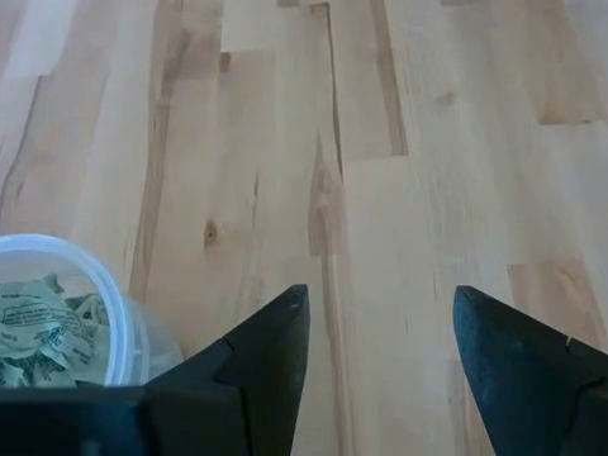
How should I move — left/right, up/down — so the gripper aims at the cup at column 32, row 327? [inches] left by 4.9, down by 1.1
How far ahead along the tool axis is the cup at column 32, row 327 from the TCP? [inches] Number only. 1.2
